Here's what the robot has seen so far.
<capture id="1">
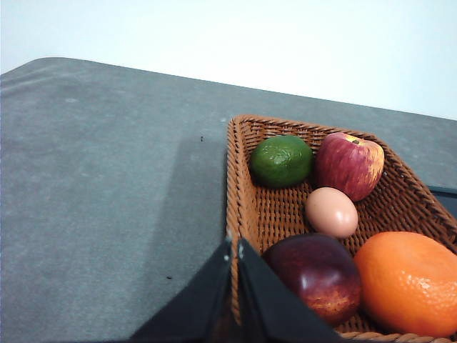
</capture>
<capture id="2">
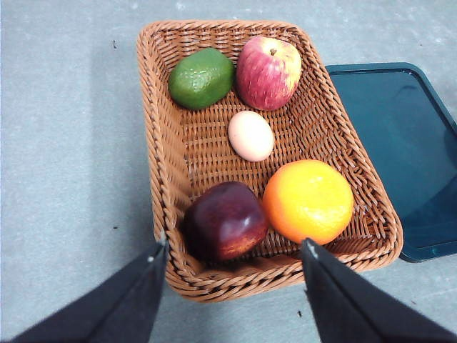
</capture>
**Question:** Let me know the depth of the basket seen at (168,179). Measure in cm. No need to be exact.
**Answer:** 26 cm

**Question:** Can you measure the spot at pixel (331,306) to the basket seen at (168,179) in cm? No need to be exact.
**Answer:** 19 cm

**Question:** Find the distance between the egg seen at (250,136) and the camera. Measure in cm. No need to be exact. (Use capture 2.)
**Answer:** 32 cm

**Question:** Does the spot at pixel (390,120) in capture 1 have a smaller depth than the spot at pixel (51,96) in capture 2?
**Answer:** no

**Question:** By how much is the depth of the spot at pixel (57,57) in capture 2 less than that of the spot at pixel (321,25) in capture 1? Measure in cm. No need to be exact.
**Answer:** 26 cm

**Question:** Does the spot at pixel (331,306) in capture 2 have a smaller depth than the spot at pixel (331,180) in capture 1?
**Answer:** yes

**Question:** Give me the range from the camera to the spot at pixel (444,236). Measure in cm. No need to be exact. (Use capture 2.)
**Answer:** 34 cm

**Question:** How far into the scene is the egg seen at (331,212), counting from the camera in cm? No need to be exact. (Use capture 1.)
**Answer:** 29 cm

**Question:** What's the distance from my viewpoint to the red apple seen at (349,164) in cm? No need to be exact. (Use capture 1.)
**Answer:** 33 cm

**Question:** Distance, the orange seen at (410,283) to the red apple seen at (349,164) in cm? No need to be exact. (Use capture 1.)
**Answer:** 15 cm

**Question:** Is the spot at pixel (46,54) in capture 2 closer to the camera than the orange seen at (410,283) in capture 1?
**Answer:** no

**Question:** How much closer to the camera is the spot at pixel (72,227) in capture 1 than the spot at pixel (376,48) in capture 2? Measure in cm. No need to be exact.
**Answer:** 21 cm

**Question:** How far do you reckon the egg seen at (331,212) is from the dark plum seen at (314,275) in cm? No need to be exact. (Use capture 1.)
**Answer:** 11 cm

